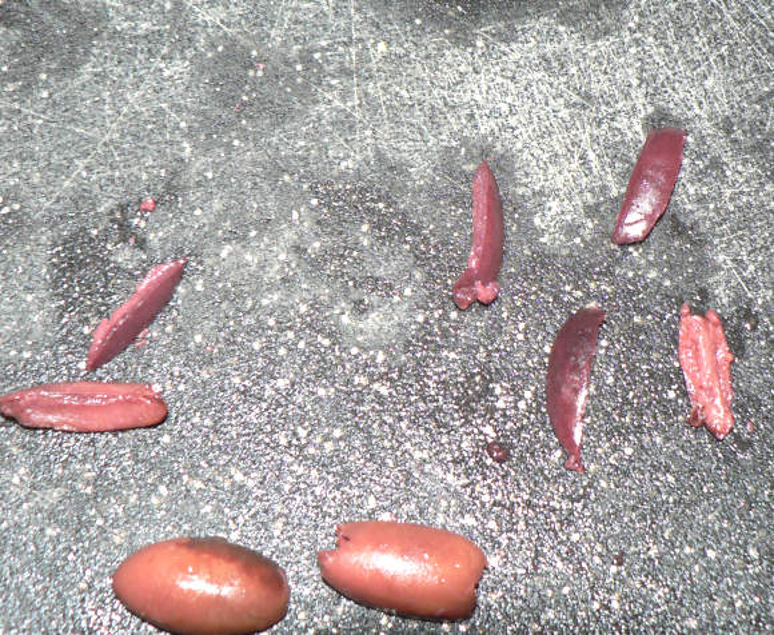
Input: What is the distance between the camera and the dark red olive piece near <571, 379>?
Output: 12 centimetres.
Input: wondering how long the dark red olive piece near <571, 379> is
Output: 2 centimetres.
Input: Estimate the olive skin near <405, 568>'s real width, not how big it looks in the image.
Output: 1 centimetre.
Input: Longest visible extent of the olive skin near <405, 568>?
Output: 2 centimetres.
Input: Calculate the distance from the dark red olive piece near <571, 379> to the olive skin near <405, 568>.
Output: 3 centimetres.
